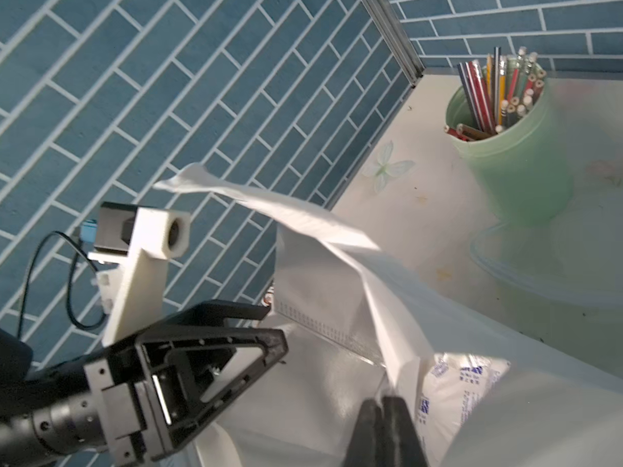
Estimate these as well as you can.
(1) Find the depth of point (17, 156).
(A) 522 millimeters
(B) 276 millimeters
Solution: A
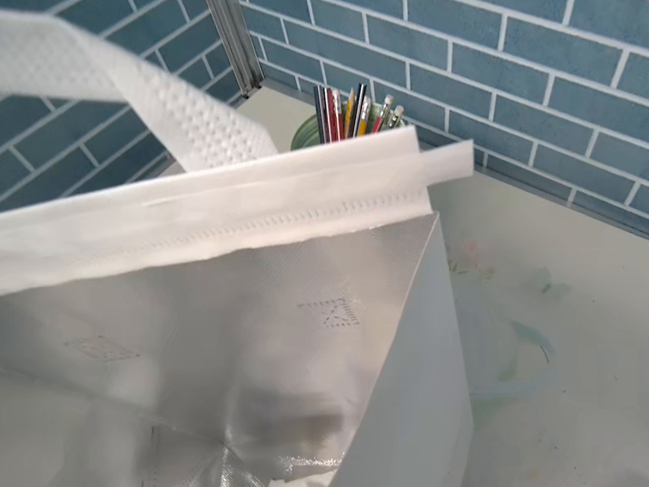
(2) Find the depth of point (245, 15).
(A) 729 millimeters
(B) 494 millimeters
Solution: A
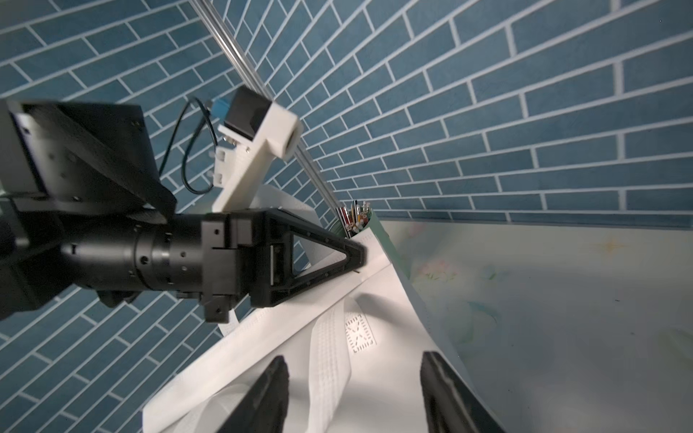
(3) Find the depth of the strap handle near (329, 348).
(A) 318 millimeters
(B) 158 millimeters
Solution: B
